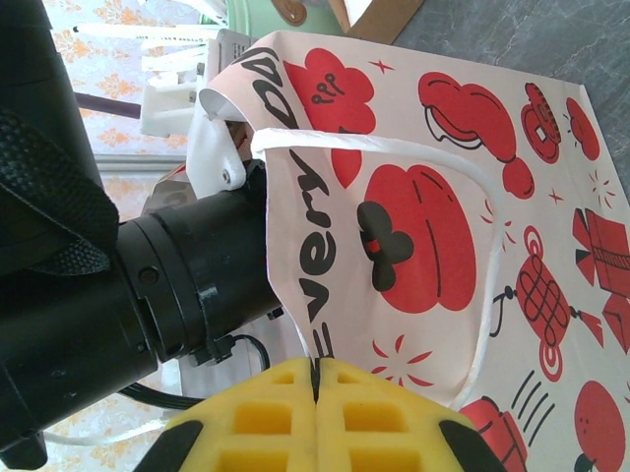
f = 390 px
> Distance from camera: which is greater, the surface at (327, 383) or the red-and-white paper bag near (433, 226)? Answer in JSON.
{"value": "red-and-white paper bag near (433, 226)"}
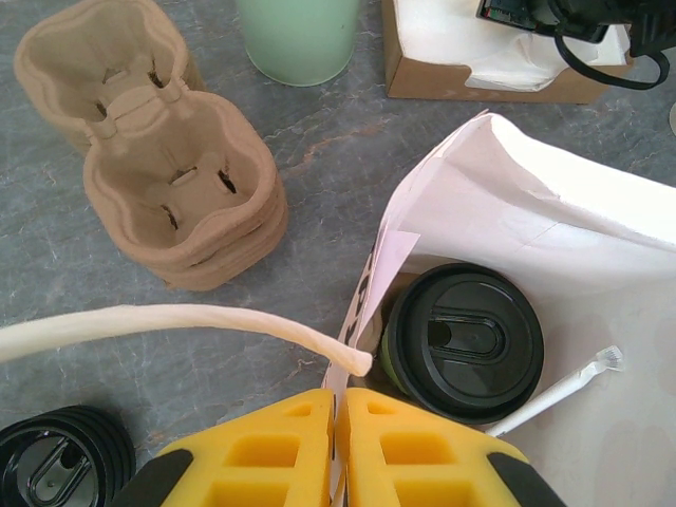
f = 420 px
> Distance from camera: which is greater, the takeout coffee near (462, 340) or the cardboard box near (438, 82)? Answer in JSON.
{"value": "cardboard box"}
